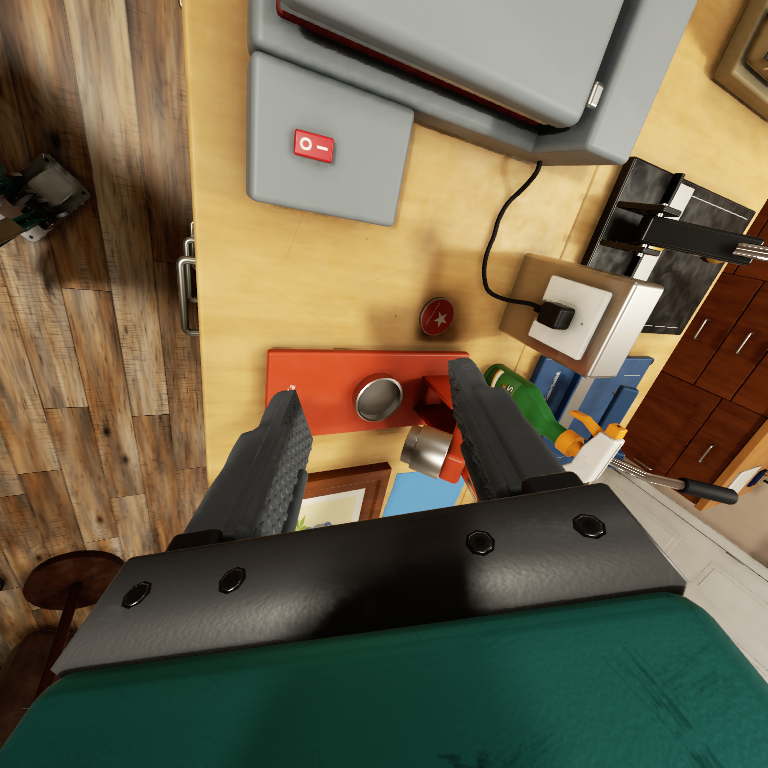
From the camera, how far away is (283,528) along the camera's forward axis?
0.361ft

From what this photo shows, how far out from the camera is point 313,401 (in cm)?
45.4

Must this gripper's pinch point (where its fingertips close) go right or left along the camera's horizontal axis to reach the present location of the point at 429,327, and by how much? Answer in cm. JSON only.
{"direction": "right", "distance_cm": 6.8}

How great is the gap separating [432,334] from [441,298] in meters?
0.053

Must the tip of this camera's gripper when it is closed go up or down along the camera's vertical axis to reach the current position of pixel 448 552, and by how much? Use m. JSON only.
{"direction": "down", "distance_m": 0.020}

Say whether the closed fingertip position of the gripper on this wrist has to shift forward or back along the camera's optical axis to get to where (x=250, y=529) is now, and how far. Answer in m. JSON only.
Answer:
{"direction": "back", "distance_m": 0.068}

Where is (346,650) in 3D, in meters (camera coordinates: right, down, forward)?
(-0.005, 0.036, 0.046)

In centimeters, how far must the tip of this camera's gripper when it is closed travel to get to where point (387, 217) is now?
25.9

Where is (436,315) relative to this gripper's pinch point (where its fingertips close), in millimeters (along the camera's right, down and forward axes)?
(77, -104, 328)

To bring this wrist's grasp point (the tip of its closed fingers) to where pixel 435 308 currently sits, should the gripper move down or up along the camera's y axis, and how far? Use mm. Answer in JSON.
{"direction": "up", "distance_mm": 113}

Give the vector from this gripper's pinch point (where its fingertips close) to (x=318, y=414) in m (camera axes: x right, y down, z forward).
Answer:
(-0.086, 0.034, 0.315)

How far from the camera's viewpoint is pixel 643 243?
0.481m

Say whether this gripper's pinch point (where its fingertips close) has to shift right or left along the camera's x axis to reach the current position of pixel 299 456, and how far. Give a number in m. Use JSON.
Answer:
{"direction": "left", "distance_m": 0.031}

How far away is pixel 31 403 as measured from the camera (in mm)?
1117

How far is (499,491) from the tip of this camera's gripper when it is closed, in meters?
0.081

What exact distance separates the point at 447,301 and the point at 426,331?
5.0 centimetres

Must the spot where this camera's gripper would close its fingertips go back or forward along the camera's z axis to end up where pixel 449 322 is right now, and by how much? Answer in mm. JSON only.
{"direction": "forward", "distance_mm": 343}

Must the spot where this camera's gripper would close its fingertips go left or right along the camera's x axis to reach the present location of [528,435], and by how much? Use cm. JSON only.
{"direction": "right", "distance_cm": 4.2}

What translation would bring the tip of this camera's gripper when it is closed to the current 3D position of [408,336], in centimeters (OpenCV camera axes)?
(3.8, -7.5, 33.4)

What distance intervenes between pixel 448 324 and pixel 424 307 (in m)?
0.051
